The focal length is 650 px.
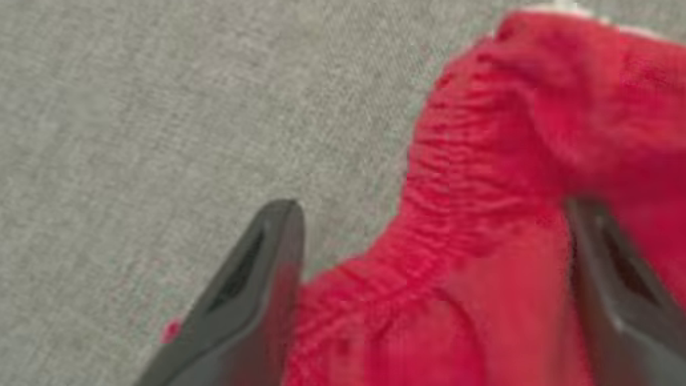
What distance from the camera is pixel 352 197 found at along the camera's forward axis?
125mm

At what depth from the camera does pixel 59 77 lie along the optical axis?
161 millimetres

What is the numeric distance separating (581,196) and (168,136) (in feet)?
0.286

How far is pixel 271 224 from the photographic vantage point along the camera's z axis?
0.101 m

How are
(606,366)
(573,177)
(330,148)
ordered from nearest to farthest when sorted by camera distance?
(606,366), (573,177), (330,148)

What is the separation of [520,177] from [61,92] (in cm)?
10.9

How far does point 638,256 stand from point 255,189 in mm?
75

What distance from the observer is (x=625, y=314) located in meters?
0.075

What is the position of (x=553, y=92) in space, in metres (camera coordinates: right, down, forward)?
(0.033, -0.016, 0.099)

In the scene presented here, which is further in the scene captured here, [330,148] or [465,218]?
[330,148]

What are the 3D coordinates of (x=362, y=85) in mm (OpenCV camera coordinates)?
(4, -22, 131)

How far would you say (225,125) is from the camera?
14.0 centimetres

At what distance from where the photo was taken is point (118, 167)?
147 millimetres

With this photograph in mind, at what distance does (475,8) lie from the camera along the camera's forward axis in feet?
0.419

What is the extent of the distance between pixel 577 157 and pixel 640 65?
17mm

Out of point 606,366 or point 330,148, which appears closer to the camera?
point 606,366

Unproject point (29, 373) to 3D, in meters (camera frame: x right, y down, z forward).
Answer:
(-0.060, 0.035, 0.139)

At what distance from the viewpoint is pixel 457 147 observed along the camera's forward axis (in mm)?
107

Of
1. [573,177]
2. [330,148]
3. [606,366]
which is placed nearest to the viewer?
[606,366]

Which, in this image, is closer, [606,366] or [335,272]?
[606,366]

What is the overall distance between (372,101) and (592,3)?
47 millimetres

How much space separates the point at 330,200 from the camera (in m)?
0.127
